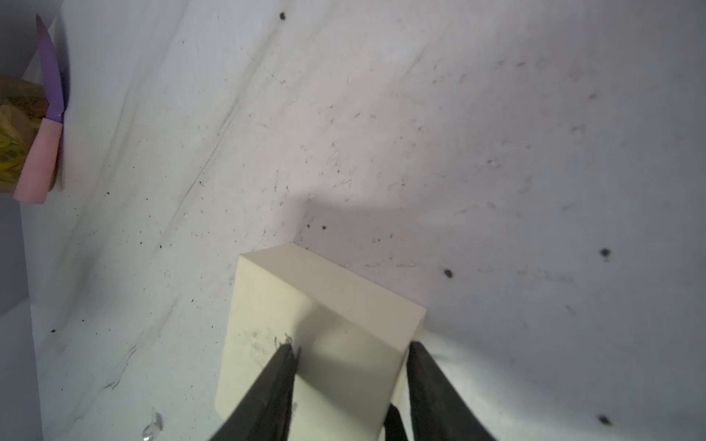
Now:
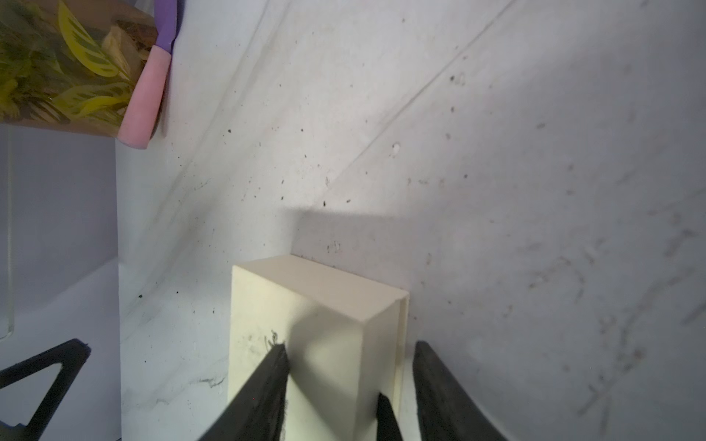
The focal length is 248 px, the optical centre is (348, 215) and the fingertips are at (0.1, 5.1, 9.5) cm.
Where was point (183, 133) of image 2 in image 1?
[78, 188]
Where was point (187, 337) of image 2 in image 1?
[94, 355]
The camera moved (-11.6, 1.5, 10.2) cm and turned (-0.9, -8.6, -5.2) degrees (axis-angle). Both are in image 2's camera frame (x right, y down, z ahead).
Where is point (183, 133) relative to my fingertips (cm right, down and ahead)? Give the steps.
Same point in image 1: (78, 188)
Lens distortion: small, but non-square pixels can throw off triangulation
Depth by eye ≈ 25.4 cm
Right of the camera ≈ -16.9 cm
Down from the camera ≈ -7.8 cm
Offset = (right, down, depth) − fingertips = (-16.9, -7.8, 25.4) − (0.1, 5.1, 9.5) = (-17.0, -12.9, 15.9) cm
Would closing now pinch that exact spot? no
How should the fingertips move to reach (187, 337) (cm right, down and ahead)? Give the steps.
Same point in image 1: (94, 355)
Lens distortion: small
Without the rotation = (94, 355) rotated by (0.9, 8.6, 5.2) degrees = (153, 314)
Shift in x = 153 − 187 = -34 px
Pixels from centre = 153 − 348 = -195 px
Depth = (focal length × move right − pixels from centre × move ahead) ÷ shift = (248 × (-11.6) − (-195) × 10.2) ÷ (-34) = (-2876.8 − (-1989)) ÷ (-34) = -887.8 ÷ (-34) = 26.1 cm
Right of the camera ≈ -16.9 cm
Down from the camera ≈ 12.0 cm
Offset = (right, down, depth) − fingertips = (-16.9, 12.0, 26.1) − (0.1, 5.1, 9.5) = (-17.0, 6.9, 16.6) cm
Would closing now pinch that exact spot? no
